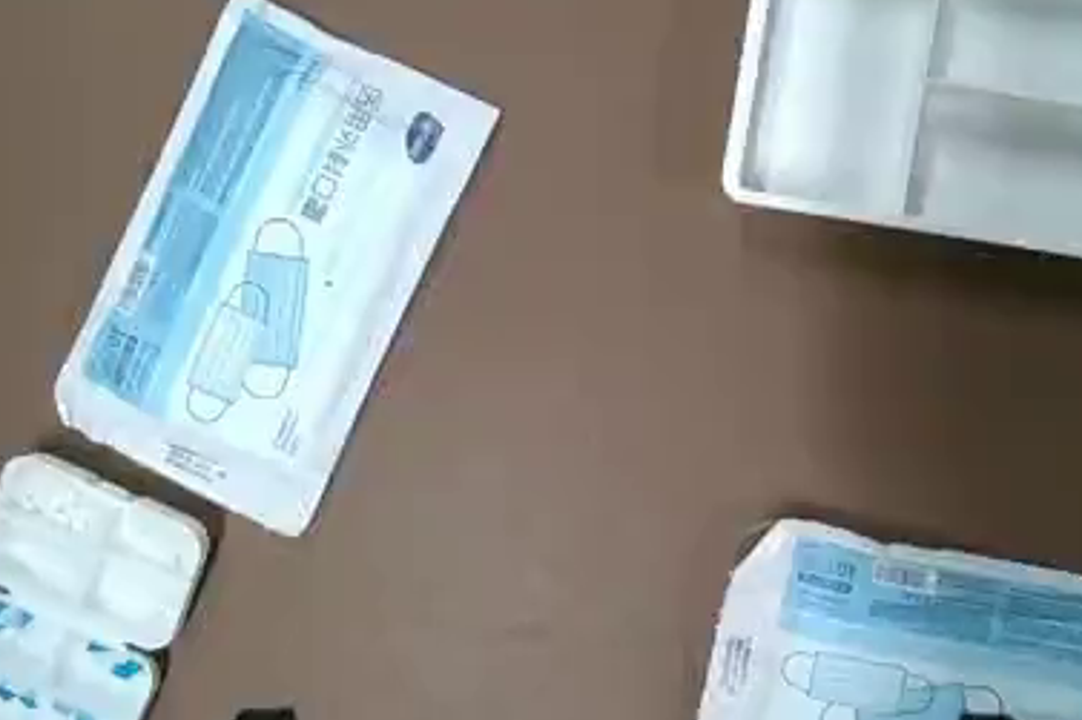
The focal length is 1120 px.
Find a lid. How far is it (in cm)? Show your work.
Position in the image: (99, 555)
Opposite edges: (60, 618), (117, 489)
Span in the image = sqrt((117 - 60)**2 + (618 - 489)**2) = 141 px
Physical span ~ 7.6 cm
Distance from the camera = focal length * physical span / span in the image = 1120 * 7.6 / 141 = 60.4 cm
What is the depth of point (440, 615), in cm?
58.3
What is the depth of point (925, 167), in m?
0.56
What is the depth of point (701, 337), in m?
0.57
